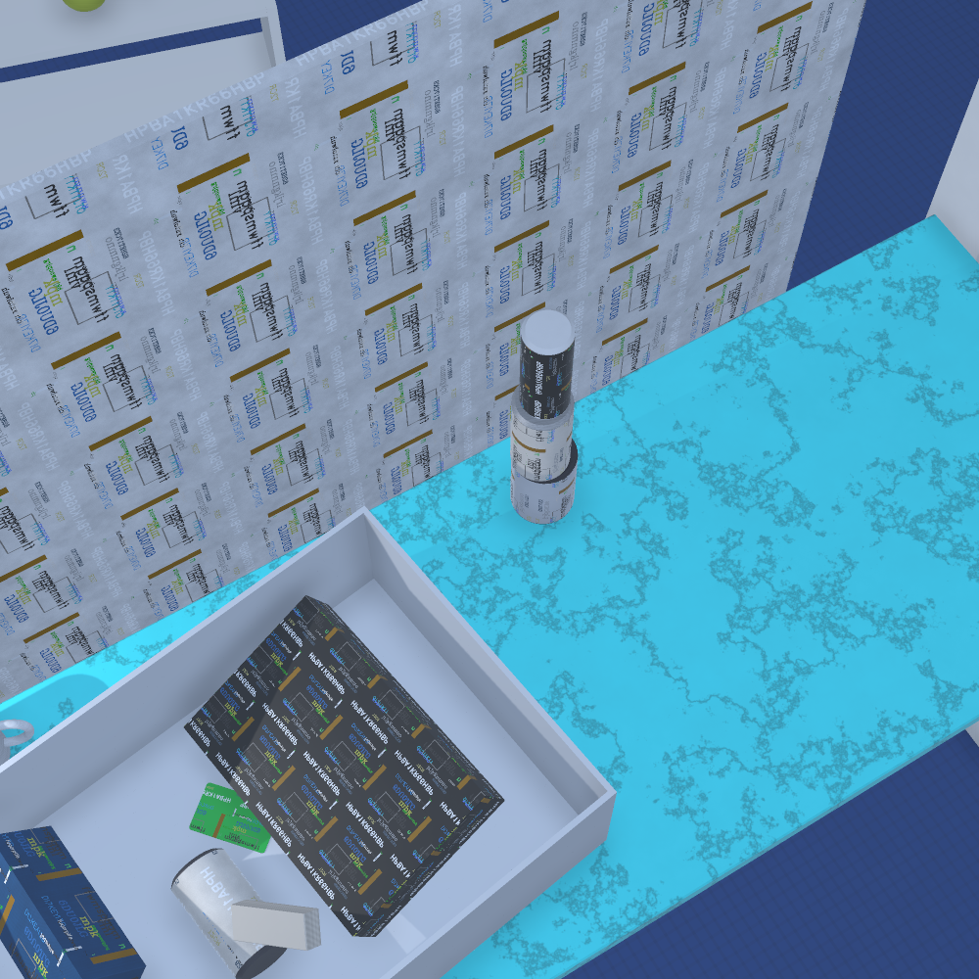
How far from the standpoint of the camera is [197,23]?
2.188 metres

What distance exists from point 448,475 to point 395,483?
498 mm

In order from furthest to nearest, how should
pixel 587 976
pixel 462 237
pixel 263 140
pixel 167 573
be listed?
pixel 587 976
pixel 167 573
pixel 462 237
pixel 263 140

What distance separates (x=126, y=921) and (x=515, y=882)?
423 mm

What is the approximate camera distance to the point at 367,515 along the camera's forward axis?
5.675ft

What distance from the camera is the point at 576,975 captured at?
257.9 centimetres

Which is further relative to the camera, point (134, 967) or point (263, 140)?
point (263, 140)

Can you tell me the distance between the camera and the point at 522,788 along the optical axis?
1767 mm

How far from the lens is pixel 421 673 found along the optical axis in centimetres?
182.7

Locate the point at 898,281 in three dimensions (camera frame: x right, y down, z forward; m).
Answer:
(0.510, -0.260, 2.066)

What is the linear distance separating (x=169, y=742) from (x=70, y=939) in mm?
289

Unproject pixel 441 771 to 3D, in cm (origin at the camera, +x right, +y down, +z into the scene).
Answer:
(-4.8, 27.9, 163.3)

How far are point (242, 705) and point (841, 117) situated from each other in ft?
6.987

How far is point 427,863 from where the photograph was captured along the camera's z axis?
1.626 m

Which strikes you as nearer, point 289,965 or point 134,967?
point 134,967

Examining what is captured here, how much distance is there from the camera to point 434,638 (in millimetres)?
1812

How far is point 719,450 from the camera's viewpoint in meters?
1.957

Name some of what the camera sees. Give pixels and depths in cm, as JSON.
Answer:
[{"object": "card", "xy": [228, 819], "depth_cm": 175.1}, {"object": "block", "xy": [276, 924], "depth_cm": 157.9}]
